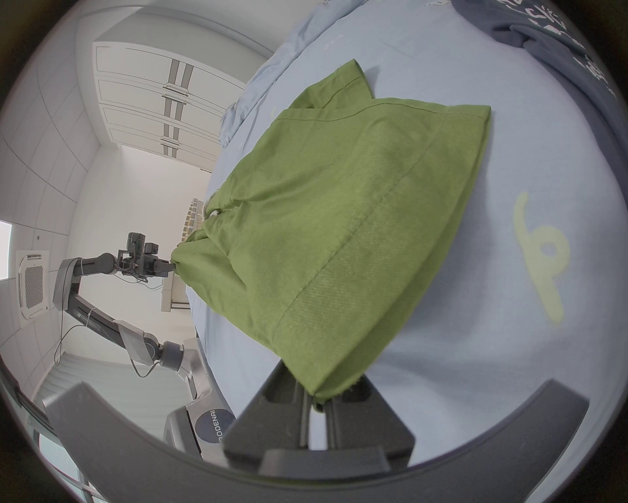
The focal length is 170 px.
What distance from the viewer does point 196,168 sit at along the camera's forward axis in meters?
2.035

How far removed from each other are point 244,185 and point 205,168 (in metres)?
2.485

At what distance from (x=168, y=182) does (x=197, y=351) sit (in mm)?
2535

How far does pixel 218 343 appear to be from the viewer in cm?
24.8

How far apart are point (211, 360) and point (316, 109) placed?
0.449 m

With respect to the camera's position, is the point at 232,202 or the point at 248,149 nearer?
the point at 232,202

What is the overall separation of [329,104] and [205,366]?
562 mm

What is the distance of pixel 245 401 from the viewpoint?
151 millimetres

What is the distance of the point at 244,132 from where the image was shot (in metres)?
0.487

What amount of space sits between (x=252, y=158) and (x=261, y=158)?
0.012m

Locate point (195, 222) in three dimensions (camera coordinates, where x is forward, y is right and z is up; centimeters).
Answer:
(50.7, -40.9, 9.9)

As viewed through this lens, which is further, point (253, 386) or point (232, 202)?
point (232, 202)

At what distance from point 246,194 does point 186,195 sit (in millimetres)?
2778

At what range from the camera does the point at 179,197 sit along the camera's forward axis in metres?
2.018

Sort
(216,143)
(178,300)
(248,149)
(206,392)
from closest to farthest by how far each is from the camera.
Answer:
(206,392), (248,149), (216,143), (178,300)

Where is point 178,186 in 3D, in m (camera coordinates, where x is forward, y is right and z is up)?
(1.939, -1.963, 0.937)

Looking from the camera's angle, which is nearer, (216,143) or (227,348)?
(227,348)

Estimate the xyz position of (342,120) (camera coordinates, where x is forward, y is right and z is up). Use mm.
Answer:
(116, 23, 107)

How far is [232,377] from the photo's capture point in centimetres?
19.0

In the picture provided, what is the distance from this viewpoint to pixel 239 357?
0.178 meters

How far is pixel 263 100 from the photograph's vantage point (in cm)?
43.6

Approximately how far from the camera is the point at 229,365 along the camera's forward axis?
0.657 ft

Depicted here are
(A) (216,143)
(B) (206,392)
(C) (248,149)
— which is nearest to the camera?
(B) (206,392)
